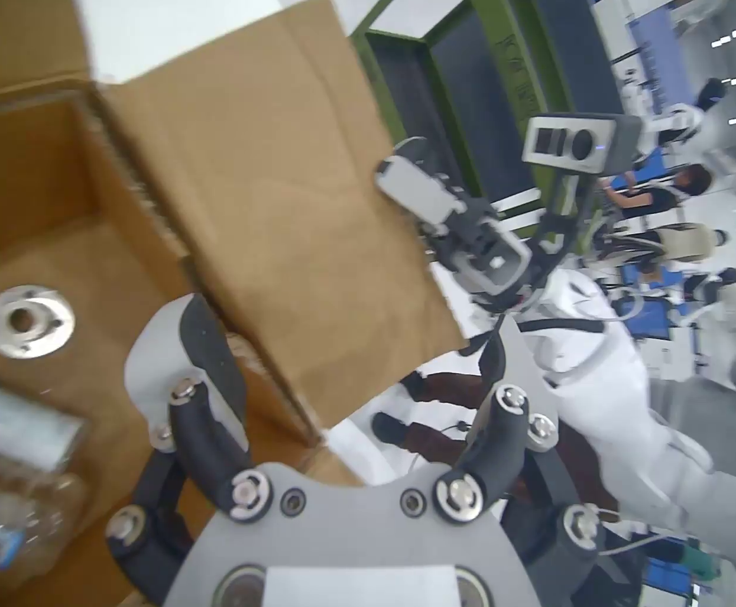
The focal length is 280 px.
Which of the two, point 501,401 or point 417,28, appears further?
point 417,28

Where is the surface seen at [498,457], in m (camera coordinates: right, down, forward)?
(0.031, 0.037, 0.068)

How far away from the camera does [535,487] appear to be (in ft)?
0.24

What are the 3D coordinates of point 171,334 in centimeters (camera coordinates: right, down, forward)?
(-6.0, 0.9, 8.3)

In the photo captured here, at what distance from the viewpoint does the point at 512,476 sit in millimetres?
67

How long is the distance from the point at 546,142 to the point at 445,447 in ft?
3.66

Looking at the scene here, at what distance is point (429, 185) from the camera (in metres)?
0.17

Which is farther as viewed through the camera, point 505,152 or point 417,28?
point 417,28

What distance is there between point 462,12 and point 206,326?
3.923 feet

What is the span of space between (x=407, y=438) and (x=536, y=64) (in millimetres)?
1332

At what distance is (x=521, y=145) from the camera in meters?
0.93

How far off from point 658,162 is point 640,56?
3.714 ft

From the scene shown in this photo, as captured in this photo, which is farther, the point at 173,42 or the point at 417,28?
the point at 417,28

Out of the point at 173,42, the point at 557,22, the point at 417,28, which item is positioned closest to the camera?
the point at 173,42

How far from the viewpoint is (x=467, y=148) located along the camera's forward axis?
1.01 metres

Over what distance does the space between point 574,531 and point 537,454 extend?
19mm

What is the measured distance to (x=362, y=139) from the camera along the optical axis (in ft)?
0.54

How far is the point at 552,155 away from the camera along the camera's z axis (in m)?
0.20

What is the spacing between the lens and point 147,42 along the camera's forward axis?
0.871 feet

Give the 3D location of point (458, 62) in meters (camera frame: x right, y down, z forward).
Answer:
(0.297, -0.789, 0.900)

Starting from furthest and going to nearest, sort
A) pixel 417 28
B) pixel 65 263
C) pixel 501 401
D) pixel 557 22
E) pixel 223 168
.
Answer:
pixel 417 28 > pixel 557 22 > pixel 65 263 > pixel 223 168 > pixel 501 401

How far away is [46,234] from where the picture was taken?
20.4 centimetres

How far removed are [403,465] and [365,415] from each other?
292 mm
